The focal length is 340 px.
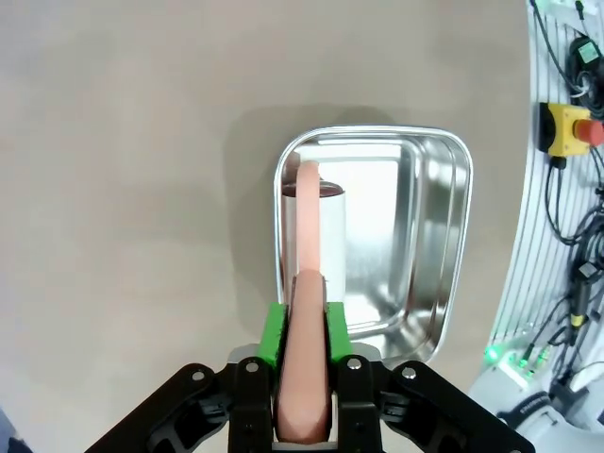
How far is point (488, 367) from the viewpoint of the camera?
56.5cm

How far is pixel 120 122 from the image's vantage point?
0.201 m

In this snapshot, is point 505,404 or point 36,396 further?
point 505,404

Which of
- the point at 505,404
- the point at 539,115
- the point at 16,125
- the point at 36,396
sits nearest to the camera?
the point at 16,125

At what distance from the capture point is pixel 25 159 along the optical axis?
19.1 centimetres

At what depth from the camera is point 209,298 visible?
0.258 meters

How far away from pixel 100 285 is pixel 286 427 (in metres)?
0.213

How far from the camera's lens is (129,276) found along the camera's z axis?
0.783 ft

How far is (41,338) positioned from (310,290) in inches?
10.68

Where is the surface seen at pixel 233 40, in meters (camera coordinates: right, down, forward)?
(-0.045, -0.126, 0.199)

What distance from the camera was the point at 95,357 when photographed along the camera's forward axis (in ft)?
0.839

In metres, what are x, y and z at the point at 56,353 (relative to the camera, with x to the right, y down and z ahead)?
(-0.229, 0.113, 0.247)

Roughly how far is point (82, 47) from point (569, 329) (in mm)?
947

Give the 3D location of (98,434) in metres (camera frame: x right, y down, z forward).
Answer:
(-0.228, 0.228, 0.289)

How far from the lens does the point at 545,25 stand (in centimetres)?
37.3

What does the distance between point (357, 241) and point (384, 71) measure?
5.13 inches

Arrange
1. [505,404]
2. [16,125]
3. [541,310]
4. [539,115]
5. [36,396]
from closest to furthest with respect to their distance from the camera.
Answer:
[16,125] → [36,396] → [539,115] → [505,404] → [541,310]

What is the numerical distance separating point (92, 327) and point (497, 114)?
39.4 cm

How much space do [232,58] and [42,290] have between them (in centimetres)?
23.7

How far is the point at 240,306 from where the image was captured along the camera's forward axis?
0.265 m

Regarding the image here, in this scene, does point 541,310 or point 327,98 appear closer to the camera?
point 327,98

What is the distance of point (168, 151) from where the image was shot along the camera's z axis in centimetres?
21.5

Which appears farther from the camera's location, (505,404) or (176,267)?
(505,404)
